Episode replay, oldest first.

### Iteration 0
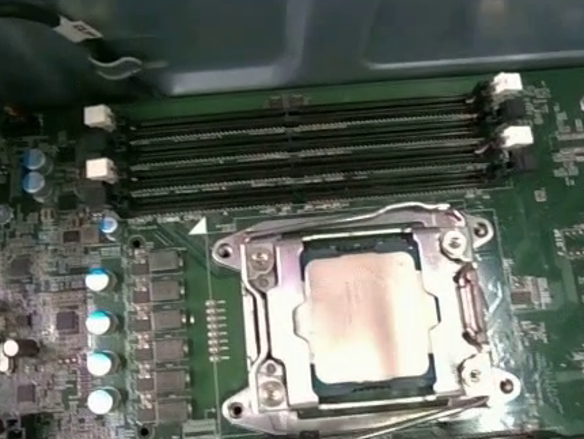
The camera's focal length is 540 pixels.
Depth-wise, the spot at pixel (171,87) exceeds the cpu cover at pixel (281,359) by 2.7 centimeters.

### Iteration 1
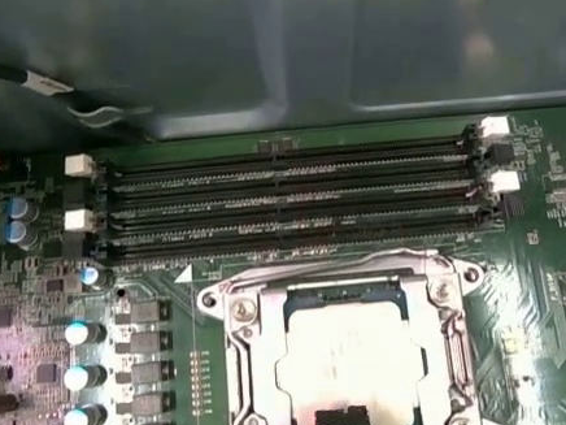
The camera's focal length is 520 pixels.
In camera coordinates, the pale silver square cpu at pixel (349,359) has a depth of 16.9 centimeters.
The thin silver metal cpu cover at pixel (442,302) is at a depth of 17.4 centimeters.
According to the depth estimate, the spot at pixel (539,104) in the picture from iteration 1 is 19.6 centimeters from the camera.
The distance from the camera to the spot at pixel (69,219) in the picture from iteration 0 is 19.5 centimeters.

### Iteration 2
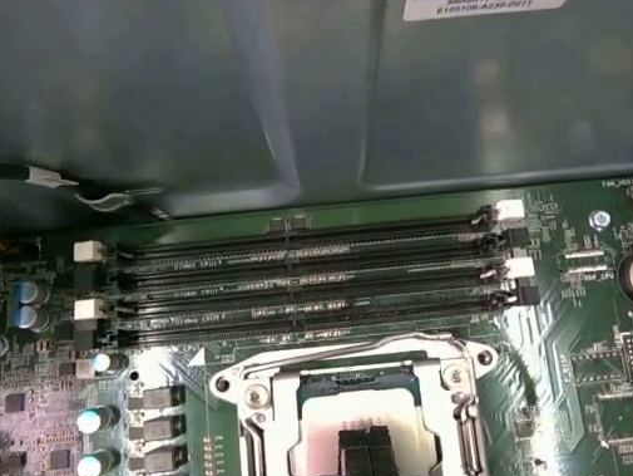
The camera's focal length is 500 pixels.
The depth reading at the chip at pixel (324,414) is 16.6 centimeters.
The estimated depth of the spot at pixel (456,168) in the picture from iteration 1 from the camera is 18.8 centimeters.
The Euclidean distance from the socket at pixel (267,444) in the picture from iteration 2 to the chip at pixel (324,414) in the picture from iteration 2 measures 2.2 centimeters.
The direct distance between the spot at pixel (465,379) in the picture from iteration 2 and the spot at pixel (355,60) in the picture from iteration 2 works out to 11.5 centimeters.
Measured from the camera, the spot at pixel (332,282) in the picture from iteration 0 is 18.7 centimeters away.
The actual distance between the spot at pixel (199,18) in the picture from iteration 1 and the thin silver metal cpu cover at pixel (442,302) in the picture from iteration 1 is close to 11.8 centimeters.
